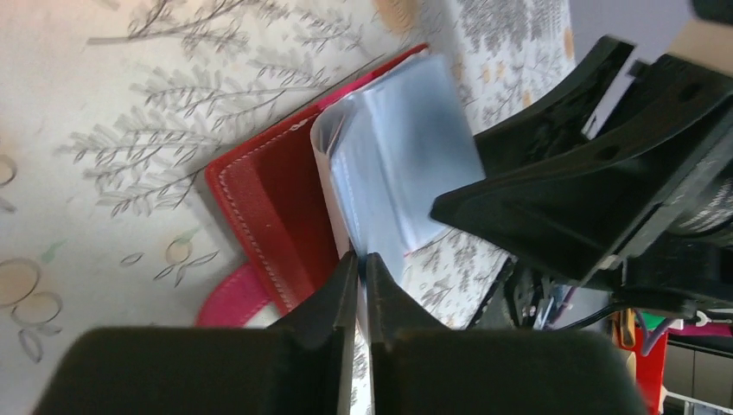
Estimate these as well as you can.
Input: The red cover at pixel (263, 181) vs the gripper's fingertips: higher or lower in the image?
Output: The red cover at pixel (263, 181) is higher in the image.
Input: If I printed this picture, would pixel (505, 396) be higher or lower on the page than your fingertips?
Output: Pixel (505, 396) is lower in the picture.
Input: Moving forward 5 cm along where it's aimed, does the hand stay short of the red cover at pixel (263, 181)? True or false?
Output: False
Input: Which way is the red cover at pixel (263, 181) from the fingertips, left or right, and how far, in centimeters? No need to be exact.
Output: From here, 4 cm to the left.
